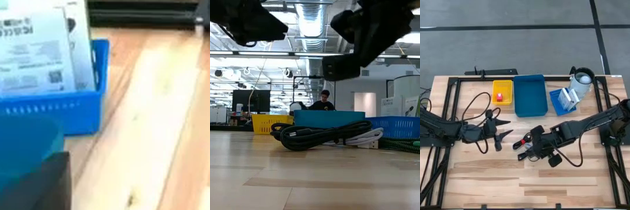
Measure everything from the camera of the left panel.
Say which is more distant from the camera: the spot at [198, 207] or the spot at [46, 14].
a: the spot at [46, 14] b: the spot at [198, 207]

a

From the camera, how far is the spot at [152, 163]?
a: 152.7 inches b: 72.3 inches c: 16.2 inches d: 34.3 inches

c

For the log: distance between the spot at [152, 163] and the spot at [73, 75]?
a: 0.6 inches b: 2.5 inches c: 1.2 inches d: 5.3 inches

d

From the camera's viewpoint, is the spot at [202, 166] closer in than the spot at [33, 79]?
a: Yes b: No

a

